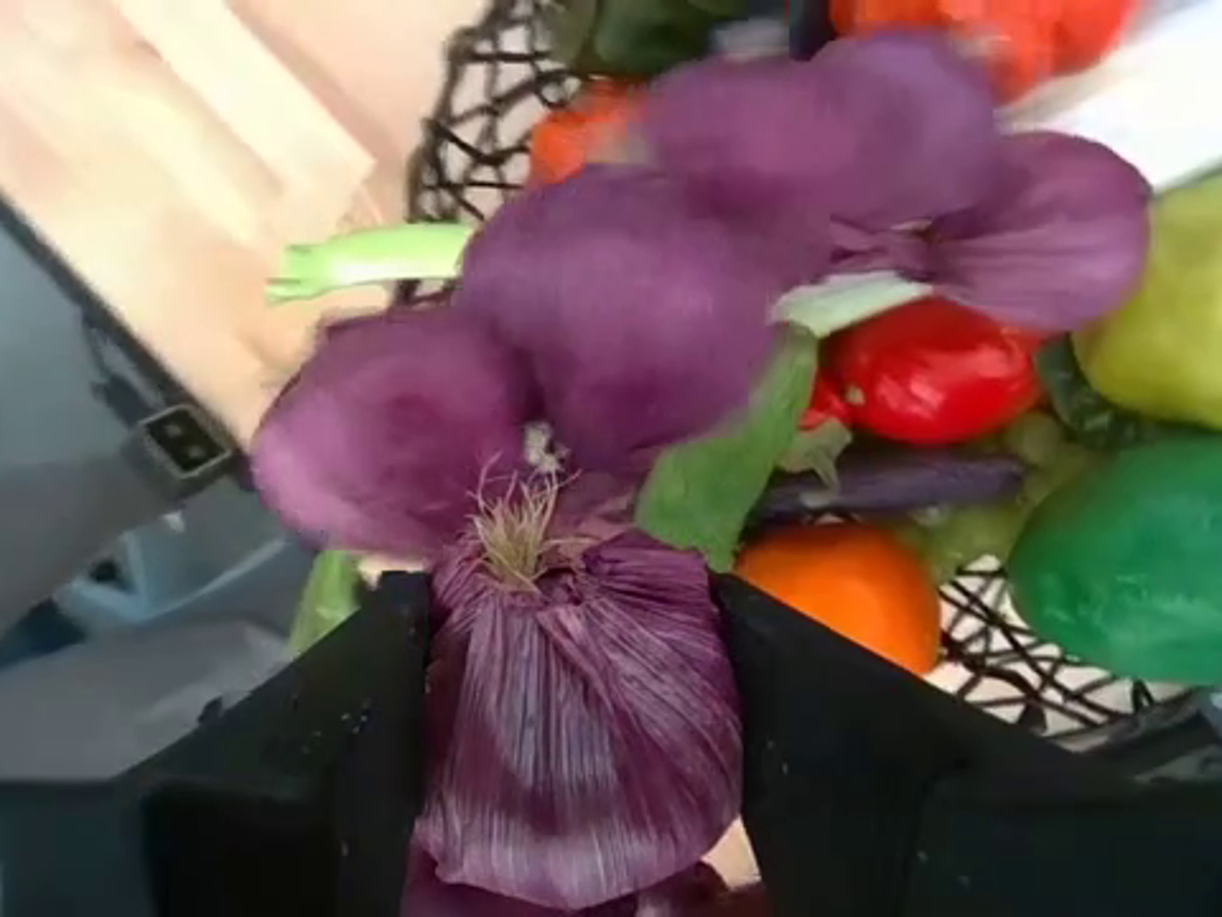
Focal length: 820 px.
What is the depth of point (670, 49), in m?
0.264
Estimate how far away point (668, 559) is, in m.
0.101
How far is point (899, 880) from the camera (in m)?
0.064
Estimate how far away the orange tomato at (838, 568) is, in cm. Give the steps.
True size ≈ 6.2 cm
Edge pixels: (775, 533), (937, 624)
Size in the image = √((937 − 775)² + (624 − 533)²) = 186 px
Distance = focal length × true size ÷ size in the image = 820 × 6.2 ÷ 186 = 27.3 cm
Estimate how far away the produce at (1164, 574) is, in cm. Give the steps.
True size ≈ 6.4 cm
Edge pixels: (1164, 441), (1164, 678)
Size in the image = 678 − 441 = 237 px
Distance = focal length × true size ÷ size in the image = 820 × 6.4 ÷ 237 = 22.1 cm
